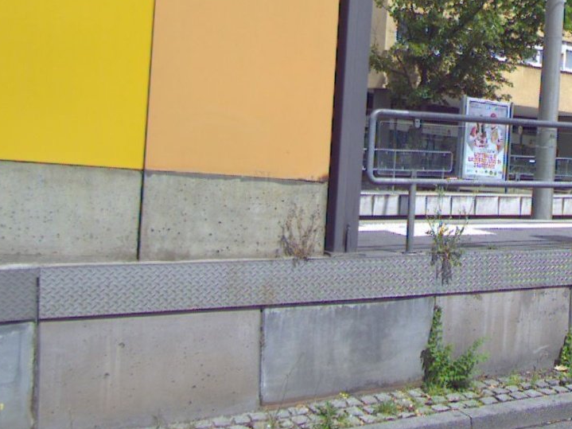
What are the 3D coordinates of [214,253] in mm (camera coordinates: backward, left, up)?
(-4574, 394, -211)

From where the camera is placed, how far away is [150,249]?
443 centimetres

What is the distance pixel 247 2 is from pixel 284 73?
438 mm

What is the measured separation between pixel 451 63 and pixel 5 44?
2375cm

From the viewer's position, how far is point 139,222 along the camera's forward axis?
14.5 ft

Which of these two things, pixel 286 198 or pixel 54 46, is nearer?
pixel 54 46

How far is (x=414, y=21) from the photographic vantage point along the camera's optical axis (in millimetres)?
25076

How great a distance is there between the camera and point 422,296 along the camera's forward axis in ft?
16.6

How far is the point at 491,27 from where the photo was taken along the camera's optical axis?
26.7 metres

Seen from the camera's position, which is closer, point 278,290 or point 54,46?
point 54,46

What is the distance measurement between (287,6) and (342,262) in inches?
59.6

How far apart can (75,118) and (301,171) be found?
4.24 ft

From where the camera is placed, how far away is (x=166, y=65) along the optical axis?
4.40 m

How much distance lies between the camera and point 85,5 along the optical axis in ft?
13.8

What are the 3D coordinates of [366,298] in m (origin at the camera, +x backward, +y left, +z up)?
(-4.96, -0.51, -0.51)

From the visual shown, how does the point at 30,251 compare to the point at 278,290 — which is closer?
the point at 30,251

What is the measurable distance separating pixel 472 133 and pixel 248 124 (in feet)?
47.8

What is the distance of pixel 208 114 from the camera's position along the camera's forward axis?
14.7ft

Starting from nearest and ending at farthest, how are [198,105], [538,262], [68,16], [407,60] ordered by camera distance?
1. [68,16]
2. [198,105]
3. [538,262]
4. [407,60]

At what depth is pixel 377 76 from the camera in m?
30.1

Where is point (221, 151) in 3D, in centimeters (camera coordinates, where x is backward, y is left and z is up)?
(-456, 36, 34)

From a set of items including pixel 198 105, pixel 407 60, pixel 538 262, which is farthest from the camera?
pixel 407 60

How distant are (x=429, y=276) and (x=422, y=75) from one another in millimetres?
24111
